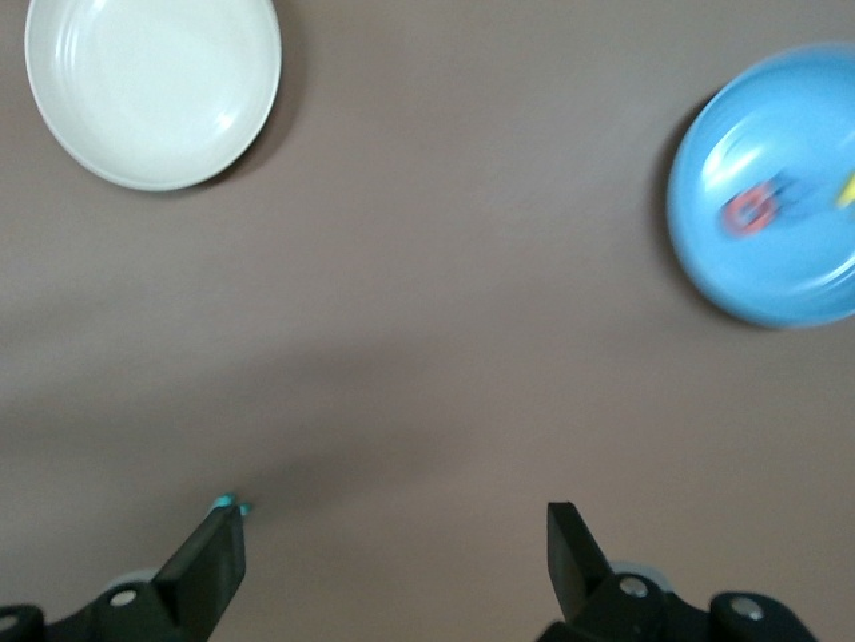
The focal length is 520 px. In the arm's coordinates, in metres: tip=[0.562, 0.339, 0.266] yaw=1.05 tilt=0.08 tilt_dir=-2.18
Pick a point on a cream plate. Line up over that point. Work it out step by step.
Cream plate: at (155, 90)
Spot straight below the gripper: (439, 359)
Offset right in the image ≈ -0.228 m
Offset up in the image ≈ 0.221 m
Image right, in the arm's axes = (cos(yaw), sin(yaw)) = (cos(1.05), sin(1.05)) = (0.498, 0.867)
Image up, in the arm's axes = (-sin(yaw), cos(yaw)) = (-0.867, 0.498)
Move = offset right × image right + offset up × image up = -0.228 × (0.498, 0.867) + 0.221 × (-0.867, 0.498) = (-0.305, -0.088) m
New position = tip + move = (0.562, 0.339) + (-0.305, -0.088) = (0.257, 0.251) m
Distance to move = √((-0.305)² + (-0.088)²) = 0.317 m
Already lined up (within 0.02 m)? 0.317 ≥ 0.02, so no
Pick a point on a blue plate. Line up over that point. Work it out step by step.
Blue plate: at (762, 187)
Spot straight below the gripper: (439, 359)
Offset right in the image ≈ 0.251 m
Offset up in the image ≈ 0.136 m
Image right, in the arm's axes = (cos(yaw), sin(yaw)) = (cos(1.05), sin(1.05)) = (0.498, 0.867)
Image up, in the arm's axes = (-sin(yaw), cos(yaw)) = (-0.867, 0.498)
Move = offset right × image right + offset up × image up = 0.251 × (0.498, 0.867) + 0.136 × (-0.867, 0.498) = (0.007, 0.285) m
New position = tip + move = (0.562, 0.339) + (0.007, 0.285) = (0.569, 0.624) m
Distance to move = √(0.007² + 0.285²) = 0.285 m
Already lined up (within 0.02 m)? 0.285 ≥ 0.02, so no
